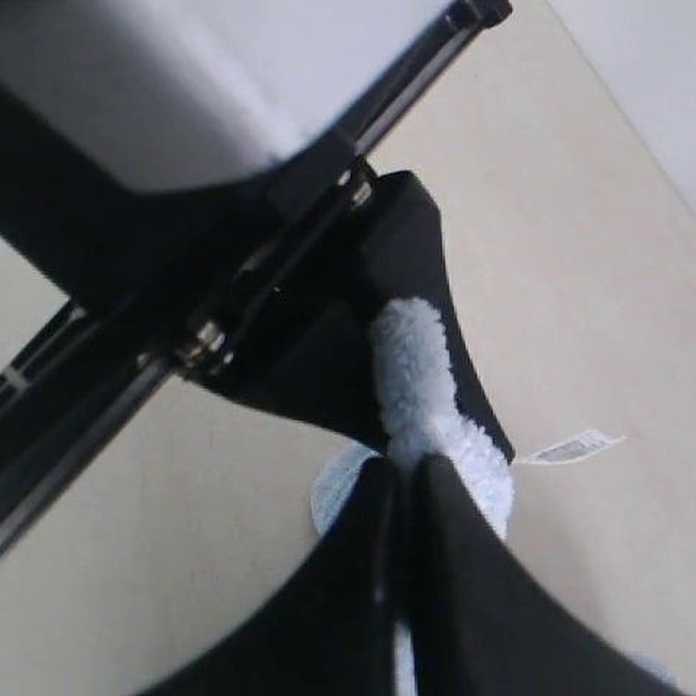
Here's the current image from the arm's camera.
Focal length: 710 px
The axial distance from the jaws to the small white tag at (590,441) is 31.1 cm.
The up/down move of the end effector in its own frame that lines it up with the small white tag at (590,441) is 16.9 cm down.
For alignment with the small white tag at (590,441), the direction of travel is right.
